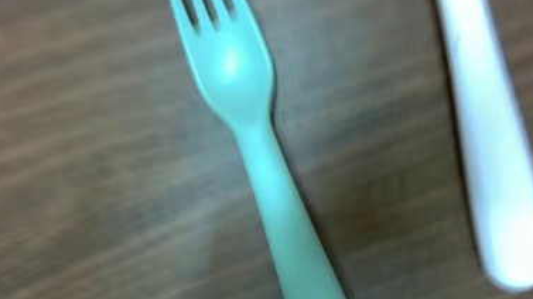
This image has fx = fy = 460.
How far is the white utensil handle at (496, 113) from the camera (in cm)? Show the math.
Physical span ≈ 1.9 cm
Opposite edges: (457, 123), (518, 108)
Span in the image = sqrt((518 - 457)^2 + (123 - 108)^2) = 63 px
Depth = focal length * physical span / span in the image = 460 * 1.9 / 63 = 13.9 cm
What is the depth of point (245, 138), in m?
0.15
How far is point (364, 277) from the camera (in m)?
0.16
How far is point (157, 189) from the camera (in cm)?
15.8
